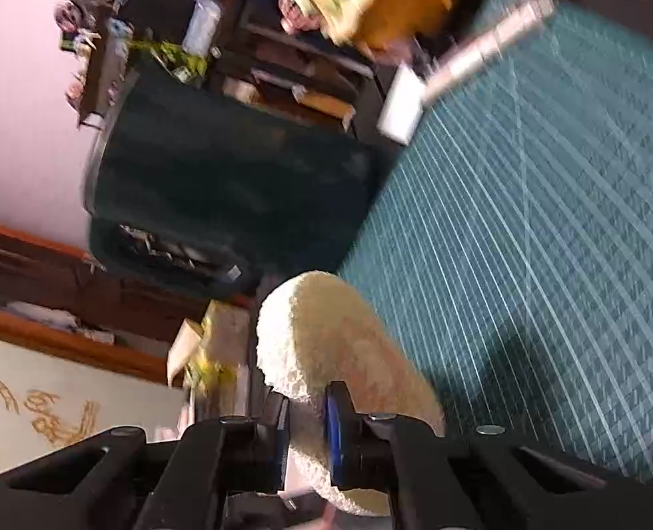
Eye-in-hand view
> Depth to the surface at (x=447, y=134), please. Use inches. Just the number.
12.2
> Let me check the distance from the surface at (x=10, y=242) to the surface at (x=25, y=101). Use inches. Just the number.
30.1
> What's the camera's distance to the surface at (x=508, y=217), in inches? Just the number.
9.0
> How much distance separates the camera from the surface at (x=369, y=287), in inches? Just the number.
14.3
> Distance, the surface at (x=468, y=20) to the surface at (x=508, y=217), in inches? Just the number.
6.9
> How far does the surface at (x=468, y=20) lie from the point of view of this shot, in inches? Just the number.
12.4
